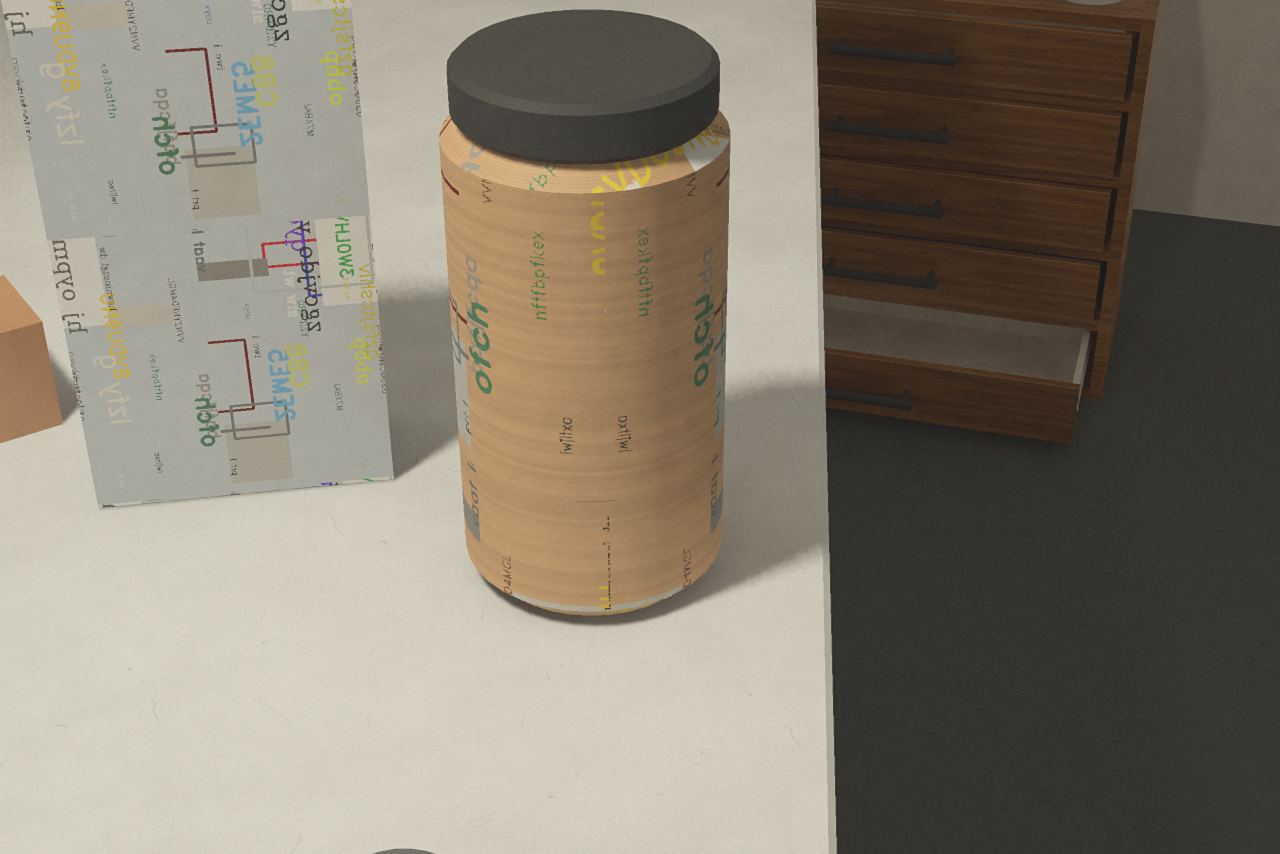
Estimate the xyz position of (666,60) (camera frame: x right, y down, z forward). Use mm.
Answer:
(6, -88, 455)

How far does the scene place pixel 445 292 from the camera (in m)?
0.669

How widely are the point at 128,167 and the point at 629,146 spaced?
5.81 inches

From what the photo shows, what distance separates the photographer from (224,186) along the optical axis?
510mm

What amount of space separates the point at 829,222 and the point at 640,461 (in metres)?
1.883

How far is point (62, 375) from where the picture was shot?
0.622 m

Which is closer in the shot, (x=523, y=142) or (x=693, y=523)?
(x=523, y=142)

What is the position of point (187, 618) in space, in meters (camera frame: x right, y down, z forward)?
(-0.122, 0.052, 0.512)

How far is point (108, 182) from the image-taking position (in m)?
0.503

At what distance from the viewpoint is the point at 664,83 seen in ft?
1.452

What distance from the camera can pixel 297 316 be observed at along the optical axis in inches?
21.01

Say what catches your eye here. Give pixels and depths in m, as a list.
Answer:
- jar [588,304]: 0.455 m

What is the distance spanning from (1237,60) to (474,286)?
239.8 centimetres

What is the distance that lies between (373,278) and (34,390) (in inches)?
5.03

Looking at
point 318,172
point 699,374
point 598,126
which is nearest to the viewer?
point 598,126

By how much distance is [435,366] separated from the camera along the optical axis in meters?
0.625

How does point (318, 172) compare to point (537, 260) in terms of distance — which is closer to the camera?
point (537, 260)

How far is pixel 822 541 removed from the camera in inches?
21.29
